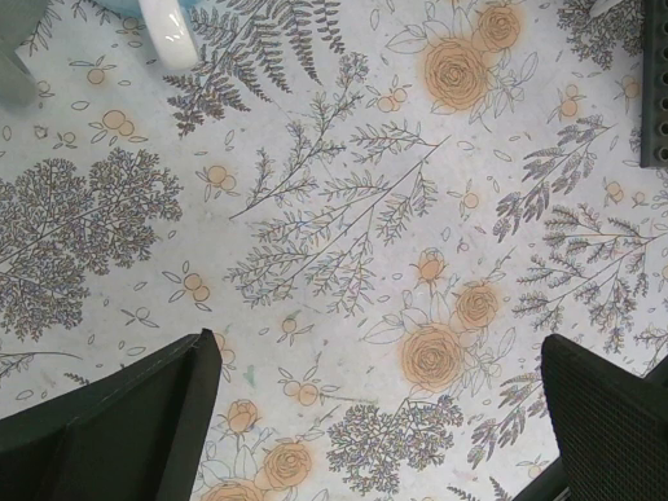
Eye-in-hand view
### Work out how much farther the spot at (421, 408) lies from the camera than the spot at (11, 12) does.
5.4cm

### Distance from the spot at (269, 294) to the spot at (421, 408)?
11.5cm

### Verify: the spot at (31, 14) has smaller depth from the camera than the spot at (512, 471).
yep

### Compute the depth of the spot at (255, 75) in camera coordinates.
32.0cm

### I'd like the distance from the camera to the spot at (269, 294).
32.1cm

